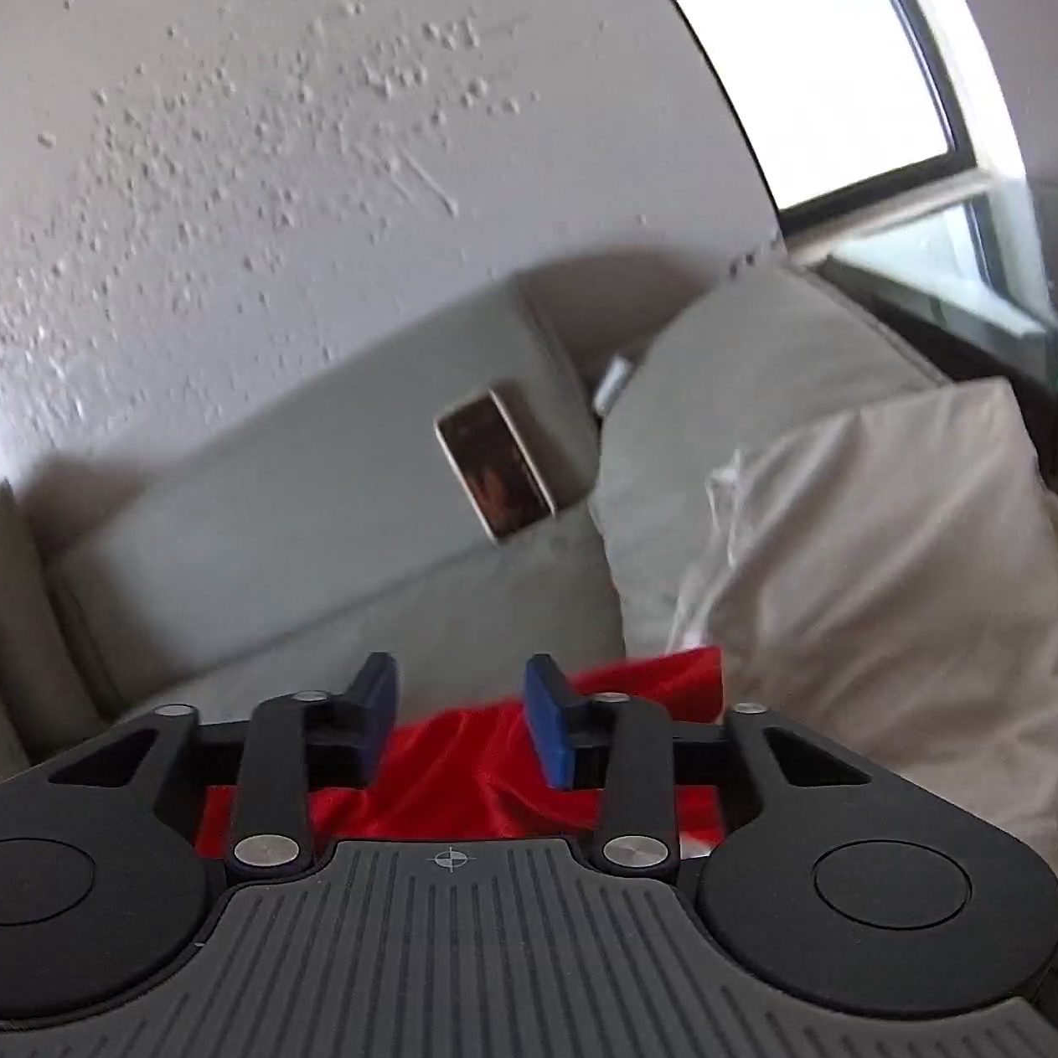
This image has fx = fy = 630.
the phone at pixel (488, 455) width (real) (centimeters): 8
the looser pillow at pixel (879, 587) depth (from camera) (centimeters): 24
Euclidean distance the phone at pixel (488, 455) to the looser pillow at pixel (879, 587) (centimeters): 48
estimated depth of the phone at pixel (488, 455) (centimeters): 68
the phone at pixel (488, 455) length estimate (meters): 0.15
